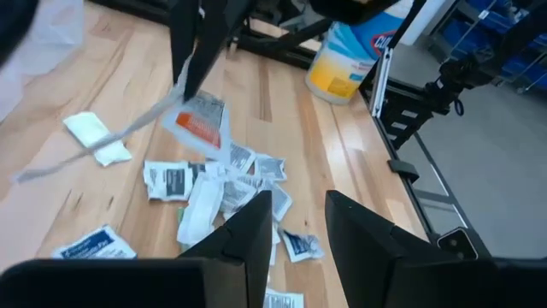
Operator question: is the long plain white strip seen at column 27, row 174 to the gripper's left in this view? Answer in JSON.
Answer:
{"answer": true}
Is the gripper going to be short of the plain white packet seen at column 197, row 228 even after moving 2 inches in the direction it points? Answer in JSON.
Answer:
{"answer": true}
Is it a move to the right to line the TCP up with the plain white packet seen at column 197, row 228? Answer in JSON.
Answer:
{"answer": false}
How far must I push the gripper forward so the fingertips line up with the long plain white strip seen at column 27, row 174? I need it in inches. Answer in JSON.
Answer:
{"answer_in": 5.6}
